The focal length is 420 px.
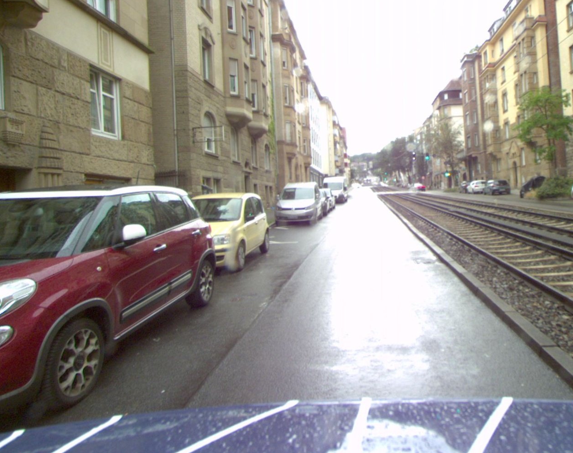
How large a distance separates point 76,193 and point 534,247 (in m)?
10.8

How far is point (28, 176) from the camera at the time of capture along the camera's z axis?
31.7 ft

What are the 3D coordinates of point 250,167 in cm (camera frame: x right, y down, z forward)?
(-184, -349, 2519)

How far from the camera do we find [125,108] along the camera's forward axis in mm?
12883

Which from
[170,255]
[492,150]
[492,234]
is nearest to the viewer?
[170,255]

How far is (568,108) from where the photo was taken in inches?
1114

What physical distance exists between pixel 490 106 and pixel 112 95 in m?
45.5

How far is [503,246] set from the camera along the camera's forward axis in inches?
393

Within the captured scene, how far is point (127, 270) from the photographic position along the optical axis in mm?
4285

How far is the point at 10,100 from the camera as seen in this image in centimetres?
916

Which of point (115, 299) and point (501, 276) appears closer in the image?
point (115, 299)

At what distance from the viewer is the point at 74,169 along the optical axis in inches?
429

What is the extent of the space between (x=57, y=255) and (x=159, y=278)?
1.17m

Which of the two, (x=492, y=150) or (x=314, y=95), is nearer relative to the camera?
(x=492, y=150)

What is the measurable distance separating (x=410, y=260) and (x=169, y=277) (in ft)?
18.2

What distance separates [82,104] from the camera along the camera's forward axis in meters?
11.1

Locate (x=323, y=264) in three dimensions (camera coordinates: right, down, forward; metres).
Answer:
(0.89, 0.81, 9.13)

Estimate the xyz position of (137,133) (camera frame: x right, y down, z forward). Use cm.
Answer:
(-426, -283, 1345)

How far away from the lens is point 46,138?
9985mm

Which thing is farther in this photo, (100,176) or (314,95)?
(314,95)

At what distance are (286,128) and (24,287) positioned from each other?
34591mm

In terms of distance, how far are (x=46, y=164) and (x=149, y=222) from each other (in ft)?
20.1

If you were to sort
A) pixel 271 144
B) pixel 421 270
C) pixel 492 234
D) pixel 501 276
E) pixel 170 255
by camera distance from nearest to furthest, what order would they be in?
1. pixel 170 255
2. pixel 501 276
3. pixel 421 270
4. pixel 492 234
5. pixel 271 144
